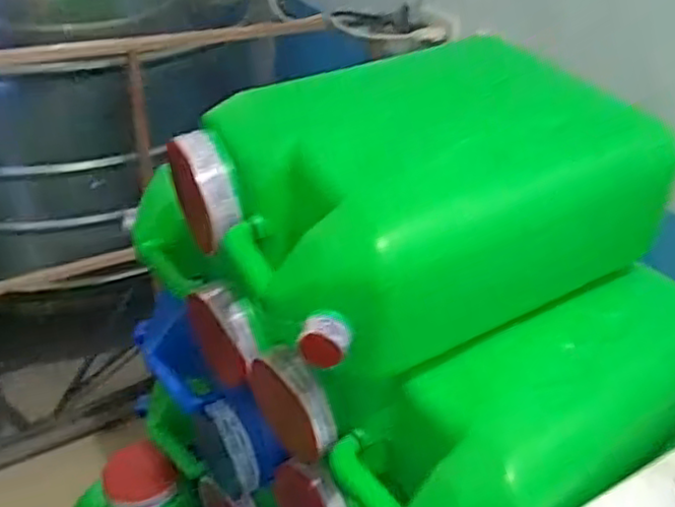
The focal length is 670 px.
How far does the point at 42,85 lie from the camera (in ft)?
4.483

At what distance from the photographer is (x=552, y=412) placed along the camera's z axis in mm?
615

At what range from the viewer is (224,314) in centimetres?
72.7

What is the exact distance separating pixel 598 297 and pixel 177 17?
1.120 meters

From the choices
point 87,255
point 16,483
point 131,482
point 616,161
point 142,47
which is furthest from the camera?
point 16,483

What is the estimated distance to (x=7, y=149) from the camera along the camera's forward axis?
1.416 m

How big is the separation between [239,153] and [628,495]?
47.8 centimetres

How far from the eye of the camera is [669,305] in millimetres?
656

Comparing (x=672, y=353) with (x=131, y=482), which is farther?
(x=131, y=482)

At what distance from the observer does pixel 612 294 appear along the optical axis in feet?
2.182

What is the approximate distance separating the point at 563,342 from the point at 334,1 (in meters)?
1.150

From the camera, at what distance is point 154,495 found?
1066 mm

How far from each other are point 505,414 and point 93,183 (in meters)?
1.076

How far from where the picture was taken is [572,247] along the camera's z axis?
643 mm

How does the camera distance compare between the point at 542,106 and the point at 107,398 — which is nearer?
the point at 542,106

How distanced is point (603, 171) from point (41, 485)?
153.5 cm

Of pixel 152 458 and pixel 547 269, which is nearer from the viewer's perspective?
pixel 547 269

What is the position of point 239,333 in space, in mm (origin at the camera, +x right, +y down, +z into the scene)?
(-103, 85, 724)

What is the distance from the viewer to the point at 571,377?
2.065 ft

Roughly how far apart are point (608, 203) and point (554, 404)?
0.653 feet

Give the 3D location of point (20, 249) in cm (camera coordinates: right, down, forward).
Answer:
(-67.2, -0.8, 150.0)

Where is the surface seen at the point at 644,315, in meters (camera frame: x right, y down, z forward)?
(0.308, 0.062, 0.651)

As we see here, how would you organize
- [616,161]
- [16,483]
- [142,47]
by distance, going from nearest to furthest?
[616,161] < [142,47] < [16,483]
